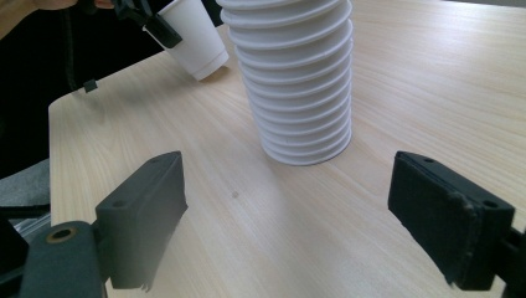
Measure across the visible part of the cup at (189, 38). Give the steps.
Actual size: about 6.9 cm
Edges: (166, 51), (213, 26)
Apparent size = sqrt((213 - 166)^2 + (51 - 26)^2) = 53 px
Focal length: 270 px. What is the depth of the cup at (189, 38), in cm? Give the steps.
Distance from the camera = focal length * actual size / apparent size = 270 * 6.9 / 53 = 35.2 cm
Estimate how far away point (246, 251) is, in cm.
19.0
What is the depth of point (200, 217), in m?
0.218
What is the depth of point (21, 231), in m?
1.182
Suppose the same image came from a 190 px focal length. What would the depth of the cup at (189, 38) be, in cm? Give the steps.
Distance from the camera = focal length * actual size / apparent size = 190 * 6.9 / 53 = 24.7 cm
